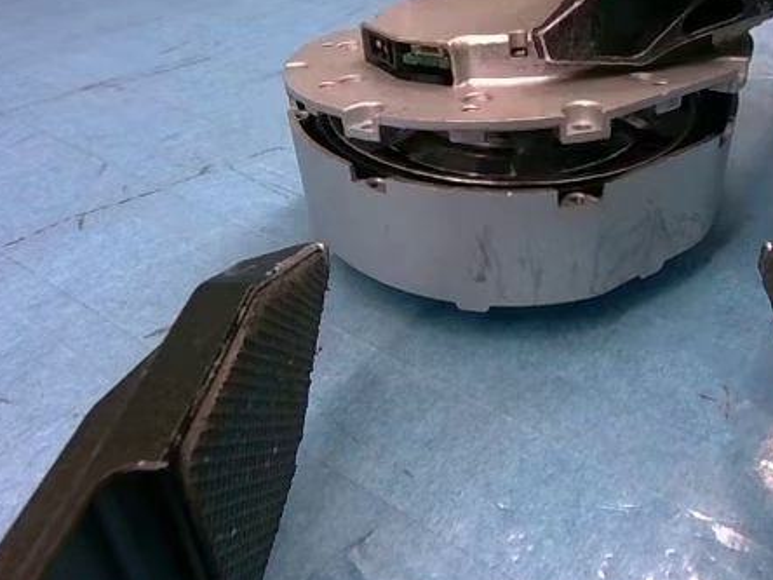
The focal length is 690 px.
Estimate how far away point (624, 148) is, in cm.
12.0
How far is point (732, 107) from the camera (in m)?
0.130
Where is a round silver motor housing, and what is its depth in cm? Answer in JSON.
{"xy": [479, 244], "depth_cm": 11.8}
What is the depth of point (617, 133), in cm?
12.1
